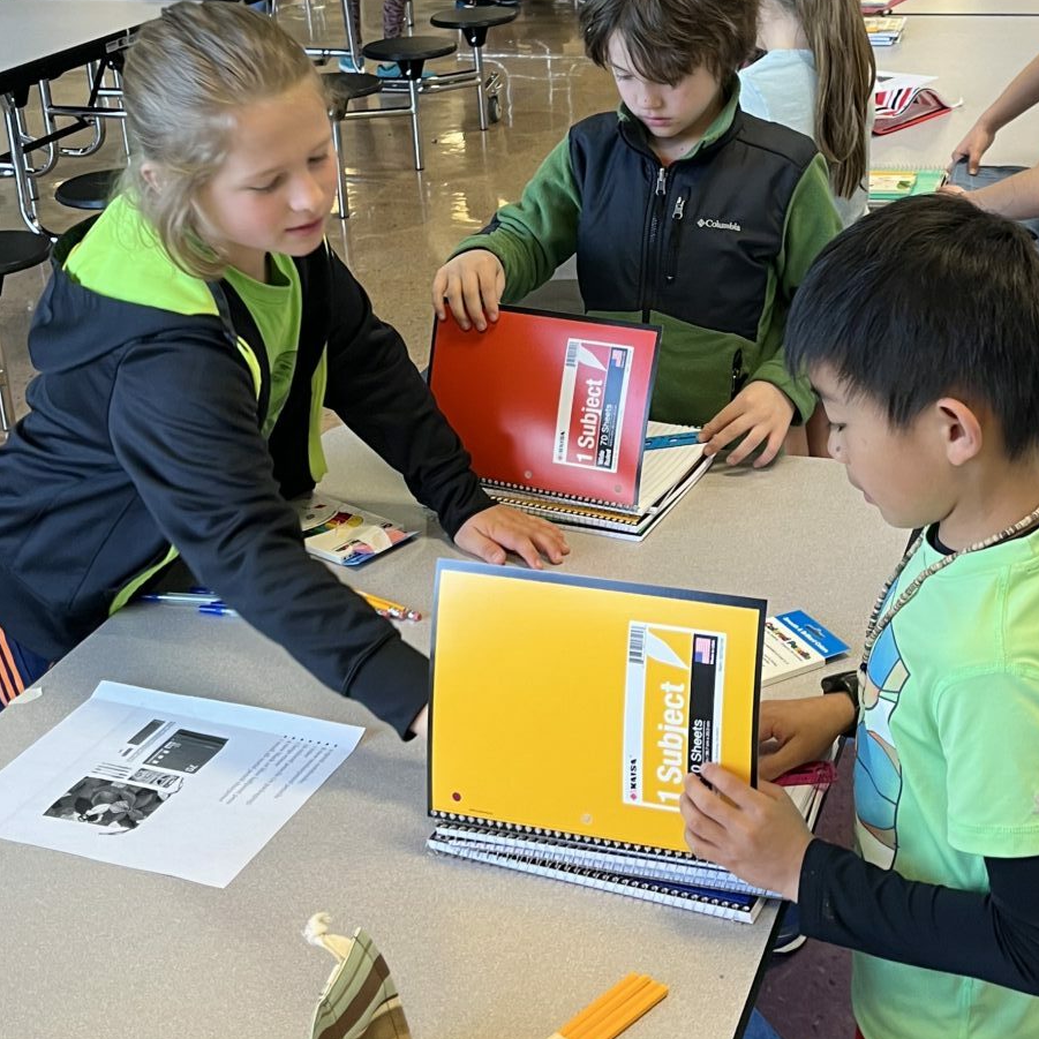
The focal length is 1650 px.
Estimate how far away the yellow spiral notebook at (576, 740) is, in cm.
136.9
